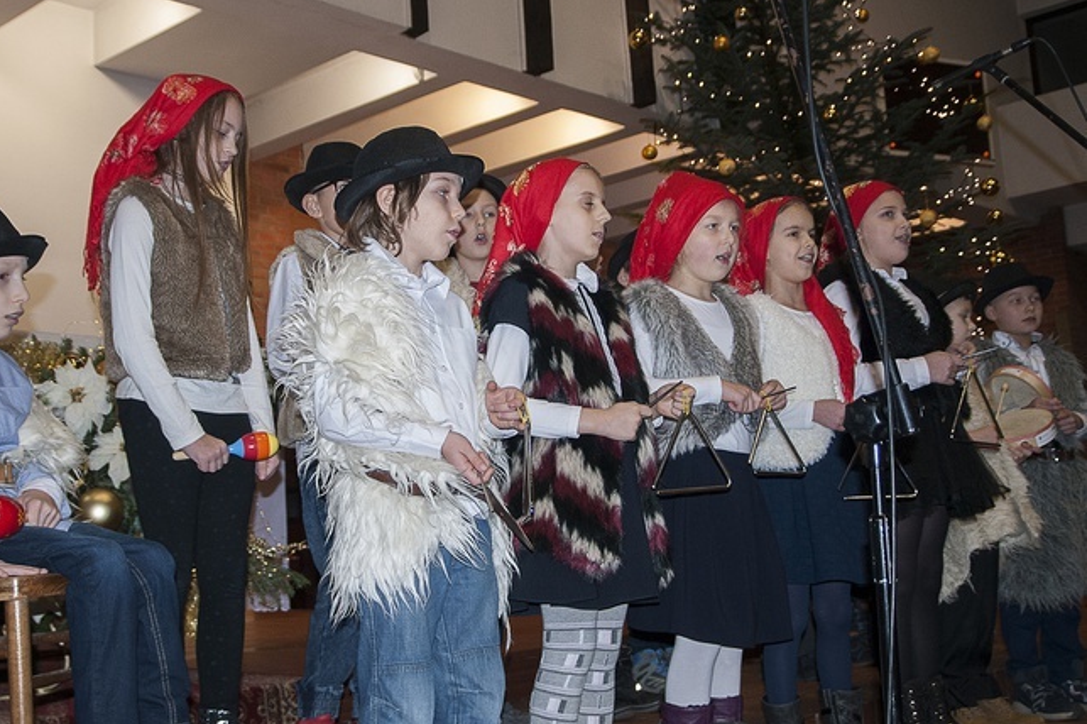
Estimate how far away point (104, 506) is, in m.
3.443
